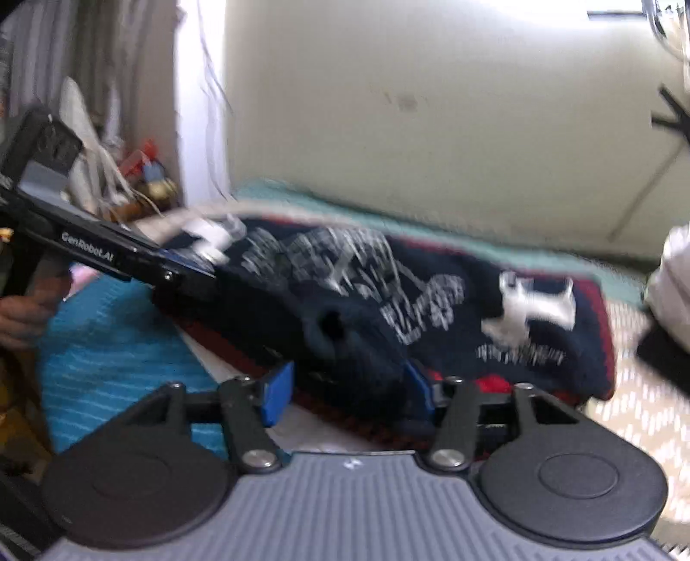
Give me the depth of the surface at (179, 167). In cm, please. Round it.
Looks like 75 cm.

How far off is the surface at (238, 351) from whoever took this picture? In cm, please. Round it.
24 cm.

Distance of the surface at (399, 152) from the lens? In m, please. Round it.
It's about 0.57 m away.

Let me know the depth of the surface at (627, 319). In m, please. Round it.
It's 0.27 m away.

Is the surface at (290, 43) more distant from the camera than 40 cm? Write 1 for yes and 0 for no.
1

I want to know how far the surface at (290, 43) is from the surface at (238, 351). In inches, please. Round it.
The distance is about 28 in.

